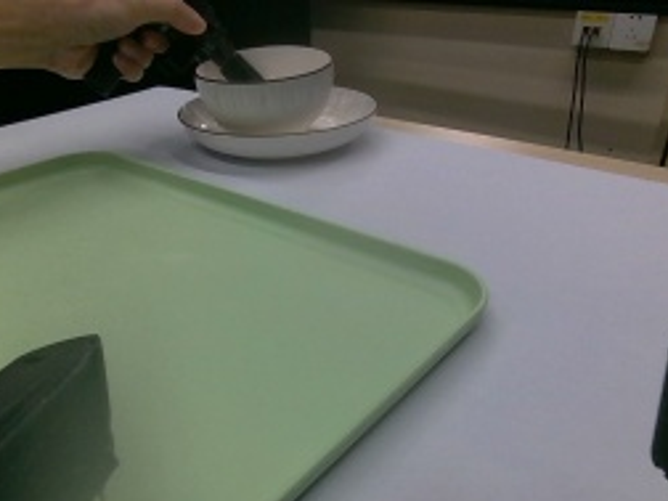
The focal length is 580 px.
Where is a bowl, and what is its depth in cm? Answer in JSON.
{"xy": [274, 104], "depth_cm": 47.3}
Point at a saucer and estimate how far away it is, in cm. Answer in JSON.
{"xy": [255, 147], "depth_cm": 46.2}
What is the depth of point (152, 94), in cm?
70.4
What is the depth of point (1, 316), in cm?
29.3
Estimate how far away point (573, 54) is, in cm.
137.3
